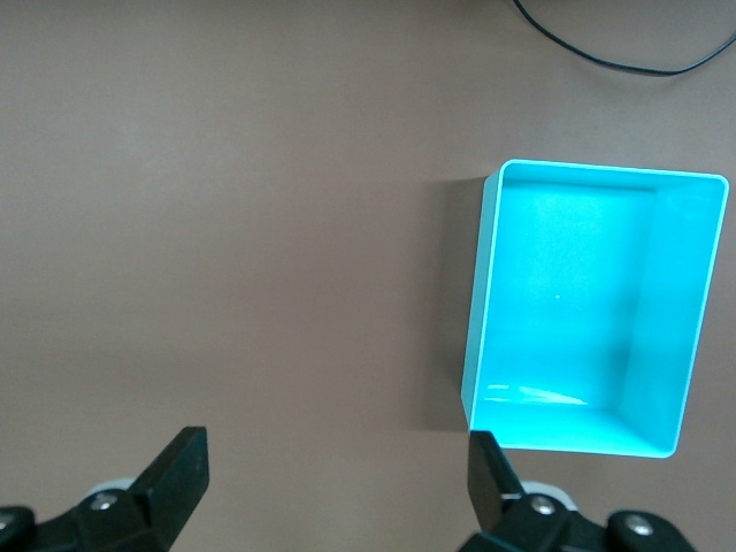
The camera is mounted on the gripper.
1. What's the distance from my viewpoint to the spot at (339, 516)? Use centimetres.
62.9 centimetres
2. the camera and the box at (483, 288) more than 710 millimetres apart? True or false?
False
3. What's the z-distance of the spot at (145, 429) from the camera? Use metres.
0.605 metres
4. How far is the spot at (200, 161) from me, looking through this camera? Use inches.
21.5 inches
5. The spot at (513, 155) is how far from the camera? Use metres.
0.547 metres
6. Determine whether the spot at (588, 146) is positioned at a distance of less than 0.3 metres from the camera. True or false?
False
